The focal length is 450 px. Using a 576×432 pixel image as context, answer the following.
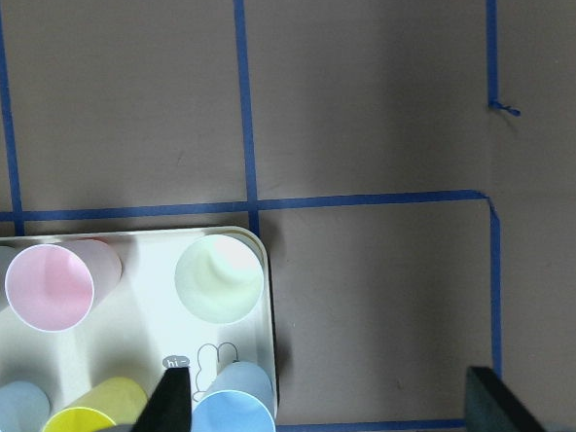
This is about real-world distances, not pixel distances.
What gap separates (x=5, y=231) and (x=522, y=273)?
0.528 m

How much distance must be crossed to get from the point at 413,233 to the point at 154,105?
28.7 centimetres

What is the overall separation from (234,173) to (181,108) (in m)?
0.083

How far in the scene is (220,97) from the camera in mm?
445

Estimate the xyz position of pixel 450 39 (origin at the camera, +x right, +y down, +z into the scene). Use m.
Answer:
(0.157, -0.170, 0.431)

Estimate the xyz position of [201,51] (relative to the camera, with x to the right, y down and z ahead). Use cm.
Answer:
(-8.4, -16.1, 44.1)

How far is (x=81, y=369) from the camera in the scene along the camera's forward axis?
0.478 m

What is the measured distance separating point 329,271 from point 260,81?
20.2cm

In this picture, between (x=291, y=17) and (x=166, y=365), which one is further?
(x=166, y=365)

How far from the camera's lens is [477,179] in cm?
44.4

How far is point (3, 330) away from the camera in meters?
0.477

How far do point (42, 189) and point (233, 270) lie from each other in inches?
8.23

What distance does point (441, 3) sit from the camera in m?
0.428

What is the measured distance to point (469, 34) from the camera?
0.430 m

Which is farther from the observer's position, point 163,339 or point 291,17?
point 163,339

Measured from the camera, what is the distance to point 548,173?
1.447ft

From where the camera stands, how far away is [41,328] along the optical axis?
389mm

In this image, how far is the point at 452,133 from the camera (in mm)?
440

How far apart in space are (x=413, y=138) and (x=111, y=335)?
36.8 cm

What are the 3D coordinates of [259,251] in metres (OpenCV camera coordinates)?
(-0.029, 0.036, 0.454)

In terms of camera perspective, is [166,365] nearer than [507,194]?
No
